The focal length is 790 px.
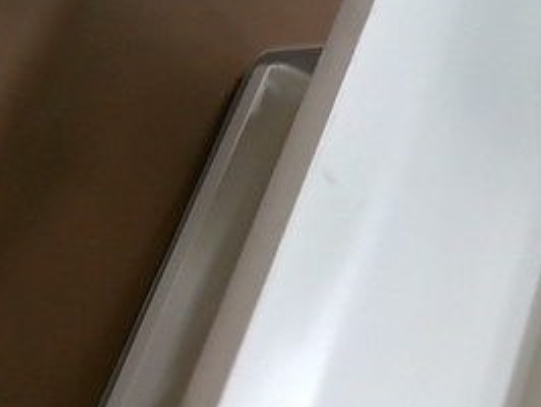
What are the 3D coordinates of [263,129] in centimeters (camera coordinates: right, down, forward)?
(-0.5, -4.5, 48.2)

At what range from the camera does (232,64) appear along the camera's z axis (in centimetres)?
49.6

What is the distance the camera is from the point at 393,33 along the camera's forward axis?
0.248 m

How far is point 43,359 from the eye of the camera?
0.403m

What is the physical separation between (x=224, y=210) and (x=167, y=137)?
0.178 feet

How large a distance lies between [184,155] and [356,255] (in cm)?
23.8

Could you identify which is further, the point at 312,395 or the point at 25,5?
the point at 25,5

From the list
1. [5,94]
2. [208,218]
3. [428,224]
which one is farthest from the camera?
[208,218]

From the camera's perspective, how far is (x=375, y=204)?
0.835ft

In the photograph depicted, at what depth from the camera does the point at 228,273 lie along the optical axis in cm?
46.5

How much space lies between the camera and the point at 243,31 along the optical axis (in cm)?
50.0

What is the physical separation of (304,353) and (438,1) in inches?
5.08

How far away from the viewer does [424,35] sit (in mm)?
266

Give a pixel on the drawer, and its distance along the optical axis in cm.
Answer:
(460,310), 30.9 cm

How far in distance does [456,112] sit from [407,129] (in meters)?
0.037

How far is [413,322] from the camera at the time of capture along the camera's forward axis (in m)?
0.285

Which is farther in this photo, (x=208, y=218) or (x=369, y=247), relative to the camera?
(x=208, y=218)

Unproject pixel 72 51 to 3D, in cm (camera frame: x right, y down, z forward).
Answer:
(-10.3, -7.8, 40.3)
